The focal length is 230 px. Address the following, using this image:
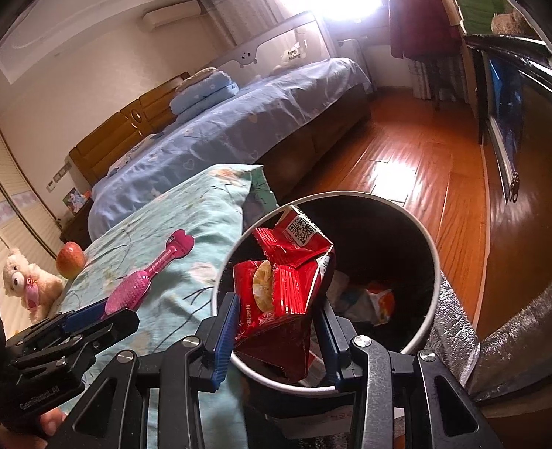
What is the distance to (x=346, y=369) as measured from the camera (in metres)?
0.066

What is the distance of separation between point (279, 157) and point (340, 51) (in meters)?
1.234

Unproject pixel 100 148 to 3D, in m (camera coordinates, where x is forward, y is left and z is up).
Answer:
(1.837, 1.908, 0.874)

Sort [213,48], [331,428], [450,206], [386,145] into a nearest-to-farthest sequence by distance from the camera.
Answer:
[331,428]
[450,206]
[386,145]
[213,48]

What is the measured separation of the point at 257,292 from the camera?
111mm

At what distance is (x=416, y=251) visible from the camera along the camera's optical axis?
6.89 inches

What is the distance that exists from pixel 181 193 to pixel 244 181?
0.398ft

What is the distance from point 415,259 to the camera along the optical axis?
0.583 ft

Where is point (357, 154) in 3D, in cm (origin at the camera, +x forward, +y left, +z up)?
(119.2, -45.8, 40.2)

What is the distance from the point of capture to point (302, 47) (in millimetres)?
1424

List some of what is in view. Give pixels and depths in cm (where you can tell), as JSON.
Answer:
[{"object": "bin", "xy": [432, 267], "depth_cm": 14.1}, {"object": "red wrapper", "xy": [282, 282], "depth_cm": 9.8}, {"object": "apple", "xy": [71, 255]}, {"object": "teddy bear", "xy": [29, 286]}]

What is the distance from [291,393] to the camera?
0.375ft

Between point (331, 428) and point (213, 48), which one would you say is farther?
point (213, 48)

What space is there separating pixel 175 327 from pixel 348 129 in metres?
1.452

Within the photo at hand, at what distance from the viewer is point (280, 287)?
96 millimetres

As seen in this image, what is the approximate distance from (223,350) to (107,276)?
0.356m

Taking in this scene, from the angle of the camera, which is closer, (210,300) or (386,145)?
(210,300)

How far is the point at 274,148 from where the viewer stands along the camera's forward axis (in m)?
0.907
